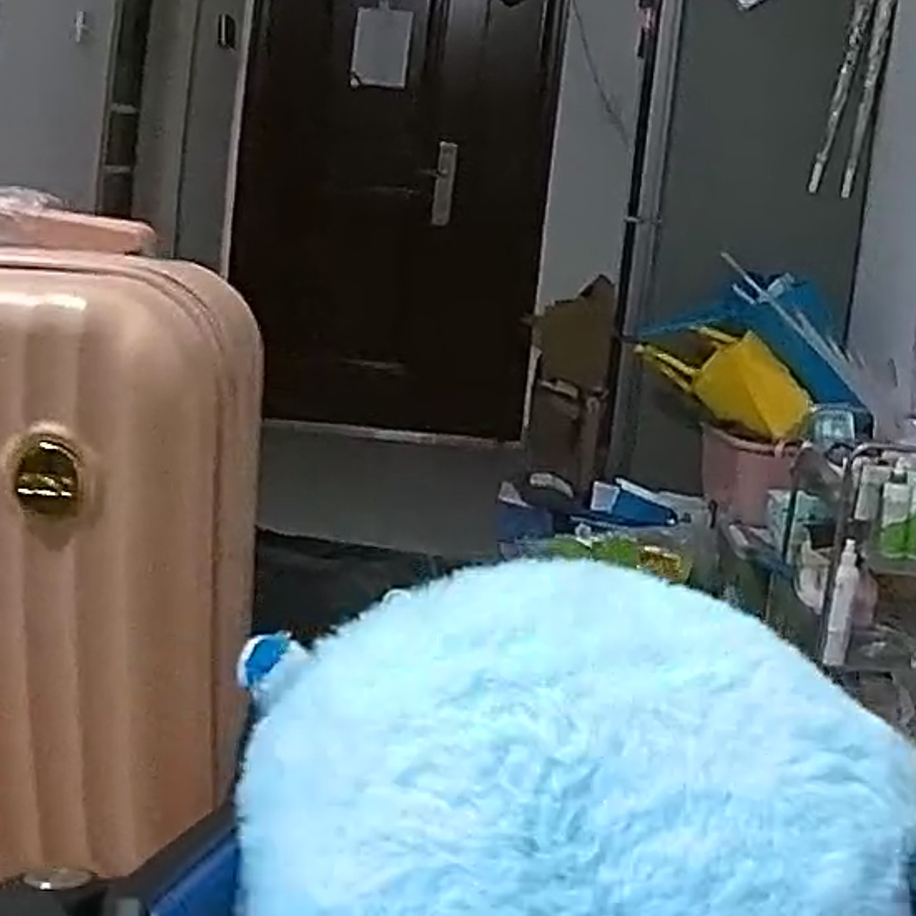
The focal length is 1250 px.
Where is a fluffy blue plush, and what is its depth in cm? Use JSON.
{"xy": [581, 866], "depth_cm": 12.0}
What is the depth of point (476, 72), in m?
4.44
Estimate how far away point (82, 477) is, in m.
0.36
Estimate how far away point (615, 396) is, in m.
3.04
